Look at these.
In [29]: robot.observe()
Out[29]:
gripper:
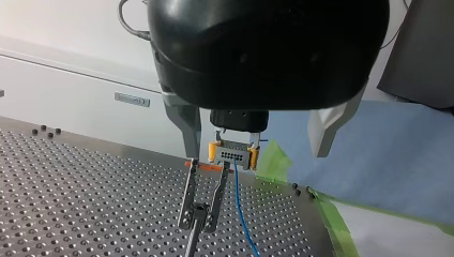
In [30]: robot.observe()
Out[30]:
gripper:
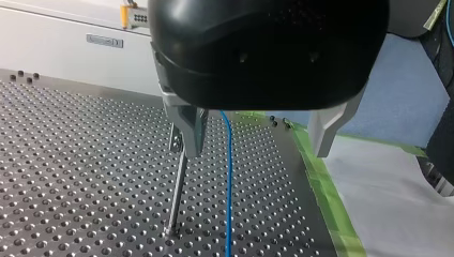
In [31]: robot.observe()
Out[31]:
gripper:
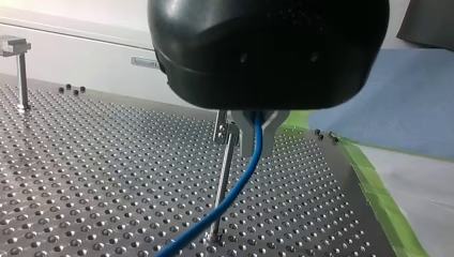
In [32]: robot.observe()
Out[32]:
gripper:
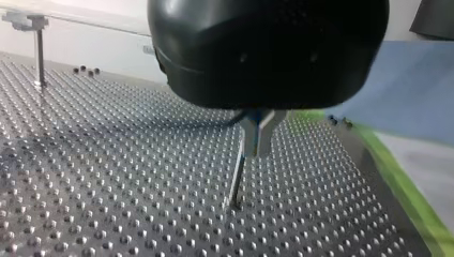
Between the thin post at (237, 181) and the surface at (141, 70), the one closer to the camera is the thin post at (237, 181).
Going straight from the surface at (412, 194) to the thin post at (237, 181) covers 0.255m.
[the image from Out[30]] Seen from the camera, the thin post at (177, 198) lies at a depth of 0.345m.
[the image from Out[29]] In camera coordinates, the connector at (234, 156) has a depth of 0.411m.
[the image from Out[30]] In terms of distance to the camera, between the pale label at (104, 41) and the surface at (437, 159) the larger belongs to the pale label at (104, 41).
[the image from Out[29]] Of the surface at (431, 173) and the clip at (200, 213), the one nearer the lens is the clip at (200, 213).
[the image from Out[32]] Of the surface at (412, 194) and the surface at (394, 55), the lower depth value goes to the surface at (412, 194).
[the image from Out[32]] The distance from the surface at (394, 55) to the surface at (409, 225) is 0.825m.
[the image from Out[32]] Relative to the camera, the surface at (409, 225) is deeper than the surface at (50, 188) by 0.054m.
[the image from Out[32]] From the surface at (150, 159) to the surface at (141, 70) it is 0.836m.
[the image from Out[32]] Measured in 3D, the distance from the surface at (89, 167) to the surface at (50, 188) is 0.048m.
